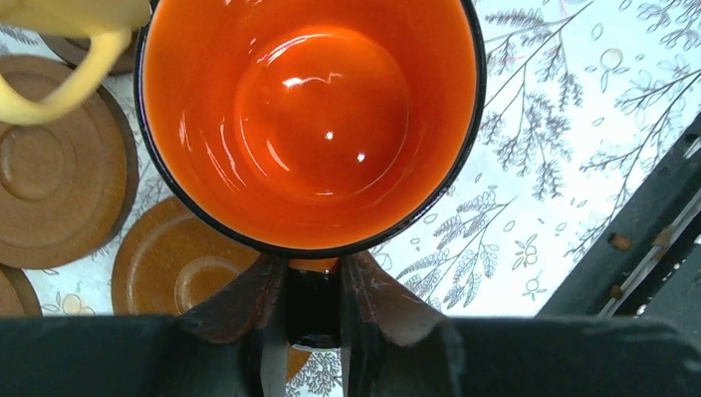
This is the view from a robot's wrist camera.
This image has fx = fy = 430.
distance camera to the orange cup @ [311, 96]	13.4 cm.
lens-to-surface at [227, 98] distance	12.9 cm.
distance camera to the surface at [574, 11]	19.4 cm.
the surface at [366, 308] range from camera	8.1 cm.
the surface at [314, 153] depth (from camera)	13.6 cm.
